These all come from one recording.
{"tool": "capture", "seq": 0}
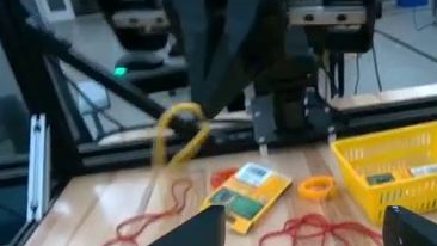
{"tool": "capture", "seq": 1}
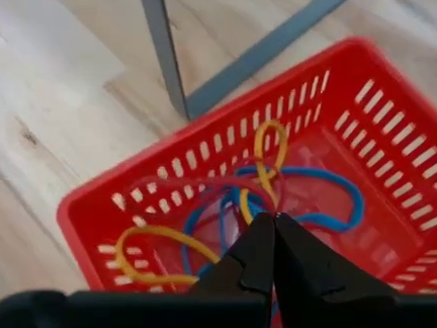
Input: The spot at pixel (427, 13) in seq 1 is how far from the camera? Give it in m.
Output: Looks like 0.232 m.
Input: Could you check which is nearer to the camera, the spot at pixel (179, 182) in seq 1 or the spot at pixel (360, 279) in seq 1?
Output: The spot at pixel (360, 279) in seq 1 is the nearer one.
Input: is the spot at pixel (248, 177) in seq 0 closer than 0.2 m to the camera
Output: No.
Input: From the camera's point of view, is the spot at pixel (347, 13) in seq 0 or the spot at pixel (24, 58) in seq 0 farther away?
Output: Looks like the spot at pixel (24, 58) in seq 0.
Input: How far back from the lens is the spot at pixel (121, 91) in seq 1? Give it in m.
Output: Estimated at 0.212 m.
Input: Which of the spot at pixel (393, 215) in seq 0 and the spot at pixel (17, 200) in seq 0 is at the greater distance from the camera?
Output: The spot at pixel (17, 200) in seq 0 is the farther one.
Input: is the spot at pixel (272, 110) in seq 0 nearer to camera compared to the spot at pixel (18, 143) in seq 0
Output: Yes.
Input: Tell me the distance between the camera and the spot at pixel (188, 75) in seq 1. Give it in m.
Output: About 0.216 m from the camera.
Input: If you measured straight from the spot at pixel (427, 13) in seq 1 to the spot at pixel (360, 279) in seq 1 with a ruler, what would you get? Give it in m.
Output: Roughly 0.251 m.
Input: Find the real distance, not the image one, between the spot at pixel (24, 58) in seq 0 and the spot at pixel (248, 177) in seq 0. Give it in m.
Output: I'd say 0.345 m.
